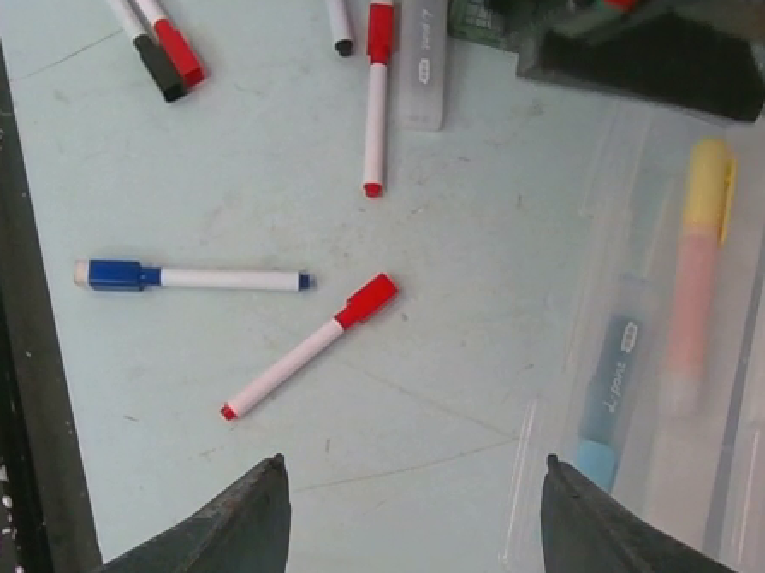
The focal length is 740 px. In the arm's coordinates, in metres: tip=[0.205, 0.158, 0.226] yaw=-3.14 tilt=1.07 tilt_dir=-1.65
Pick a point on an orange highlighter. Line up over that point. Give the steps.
Orange highlighter: pixel (711, 165)
Spot straight below the gripper: (354, 500)
Gap right in the image ≈ 0.139 m
Gap up in the image ≈ 0.136 m
Image right, in the arm's axes = (cos(yaw), sin(yaw)) = (cos(-3.14), sin(-3.14)) = (-1.000, -0.002)
Image up, in the arm's axes = (-sin(yaw), cos(yaw)) = (0.002, -1.000)
Move = gap right × image right + gap up × image up = 0.139 × (-1.000, -0.002) + 0.136 × (0.002, -1.000) = (-0.139, -0.136) m
Goal = tip + move = (0.205, 0.158) + (-0.139, -0.136) = (0.066, 0.022) m
Distance to move = √((-0.139)² + (-0.136)²) = 0.194 m
Already lined up (within 0.02 m)? 0.194 ≥ 0.02, so no
